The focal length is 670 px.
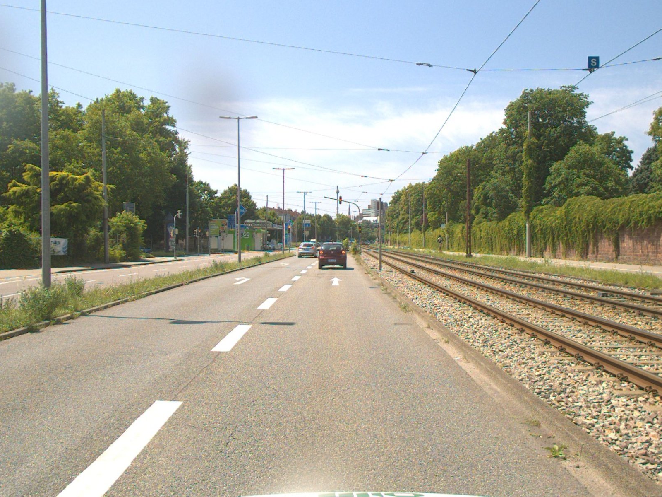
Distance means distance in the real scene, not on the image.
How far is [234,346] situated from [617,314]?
7612 mm

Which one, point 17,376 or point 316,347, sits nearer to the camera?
point 17,376

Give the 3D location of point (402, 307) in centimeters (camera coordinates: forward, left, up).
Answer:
(1537, -164, -129)

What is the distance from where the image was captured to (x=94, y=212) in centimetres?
4798

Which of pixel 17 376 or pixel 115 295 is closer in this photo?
pixel 17 376

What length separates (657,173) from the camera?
39.0m

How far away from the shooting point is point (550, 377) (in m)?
7.22

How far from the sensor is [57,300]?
40.6 ft

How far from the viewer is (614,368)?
7.50 metres

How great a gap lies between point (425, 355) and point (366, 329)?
2582mm

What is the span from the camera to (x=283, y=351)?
914cm

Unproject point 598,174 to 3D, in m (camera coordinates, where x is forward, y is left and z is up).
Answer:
(50.25, -20.16, 5.35)

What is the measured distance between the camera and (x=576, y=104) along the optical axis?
5710 centimetres

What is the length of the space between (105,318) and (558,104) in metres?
52.7

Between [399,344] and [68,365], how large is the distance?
4458mm

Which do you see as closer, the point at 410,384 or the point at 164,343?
the point at 410,384

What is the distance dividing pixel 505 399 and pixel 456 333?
3.77m

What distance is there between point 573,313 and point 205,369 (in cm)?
815

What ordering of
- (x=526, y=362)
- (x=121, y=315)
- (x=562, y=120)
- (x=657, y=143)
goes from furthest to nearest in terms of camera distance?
(x=562, y=120)
(x=657, y=143)
(x=121, y=315)
(x=526, y=362)

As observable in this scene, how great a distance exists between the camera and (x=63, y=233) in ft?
151

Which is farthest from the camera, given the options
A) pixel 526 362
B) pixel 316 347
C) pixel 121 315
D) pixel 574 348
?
pixel 121 315

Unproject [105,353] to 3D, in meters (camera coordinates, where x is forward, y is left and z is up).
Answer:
(8.81, 2.96, -1.31)

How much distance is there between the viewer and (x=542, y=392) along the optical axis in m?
6.25
